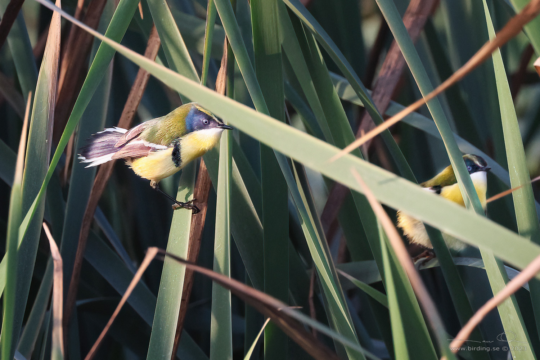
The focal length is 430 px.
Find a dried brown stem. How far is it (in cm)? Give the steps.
Location: (107, 173)
Endpoints: (66, 326), (154, 26)
Span in the image = √((154 − 66)² + (326 − 26)²) = 313 px
Physical span ≈ 22.7 cm
Distance from the camera = focal length × physical span ÷ span in the image = 430 × 22.7 ÷ 313 = 31.2 cm
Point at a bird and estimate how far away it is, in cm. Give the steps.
Location: (158, 144)
Endpoints: (79, 158), (232, 128)
Span in the image = √((232 − 79)² + (158 − 128)²) = 156 px
Physical span ≈ 11.0 cm
Distance from the camera = focal length × physical span ÷ span in the image = 430 × 11.0 ÷ 156 = 30.3 cm
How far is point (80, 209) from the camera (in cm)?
31.1
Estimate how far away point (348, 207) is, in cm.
33.2
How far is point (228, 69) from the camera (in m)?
0.268
